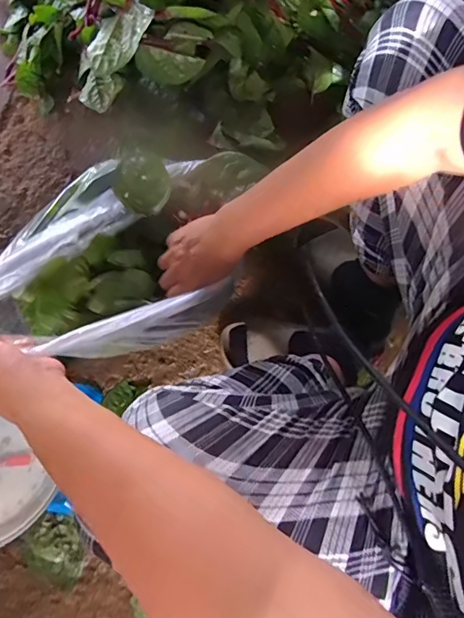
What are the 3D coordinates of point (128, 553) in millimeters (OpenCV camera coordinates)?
(-68, 152, 309)

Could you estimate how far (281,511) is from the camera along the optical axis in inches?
15.31

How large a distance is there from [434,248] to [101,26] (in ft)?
2.150

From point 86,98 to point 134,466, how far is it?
2.037 feet

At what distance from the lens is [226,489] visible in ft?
1.144

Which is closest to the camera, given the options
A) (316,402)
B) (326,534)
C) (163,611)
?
(163,611)

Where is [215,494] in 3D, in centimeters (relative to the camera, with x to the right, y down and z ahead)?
(-1.3, 12.8, 33.9)

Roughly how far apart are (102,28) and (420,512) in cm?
78.1

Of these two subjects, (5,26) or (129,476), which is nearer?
(129,476)

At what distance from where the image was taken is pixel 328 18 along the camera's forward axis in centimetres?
68.7

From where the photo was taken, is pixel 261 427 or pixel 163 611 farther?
pixel 261 427

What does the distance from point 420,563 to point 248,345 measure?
0.380 m

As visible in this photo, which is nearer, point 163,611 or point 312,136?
point 163,611

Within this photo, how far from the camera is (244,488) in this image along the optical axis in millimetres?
385

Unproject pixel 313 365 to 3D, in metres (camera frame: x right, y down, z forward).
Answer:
(0.104, 0.064, 0.577)

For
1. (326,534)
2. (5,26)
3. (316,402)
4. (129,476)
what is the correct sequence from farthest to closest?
(5,26)
(316,402)
(326,534)
(129,476)

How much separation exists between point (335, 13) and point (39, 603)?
3.579ft

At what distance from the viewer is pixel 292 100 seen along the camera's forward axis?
2.523 feet

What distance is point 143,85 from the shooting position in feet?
2.302

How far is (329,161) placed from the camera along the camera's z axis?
38.1 cm

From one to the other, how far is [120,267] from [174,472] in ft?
0.914

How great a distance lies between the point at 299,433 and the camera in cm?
42.1

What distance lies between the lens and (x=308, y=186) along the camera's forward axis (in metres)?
0.410
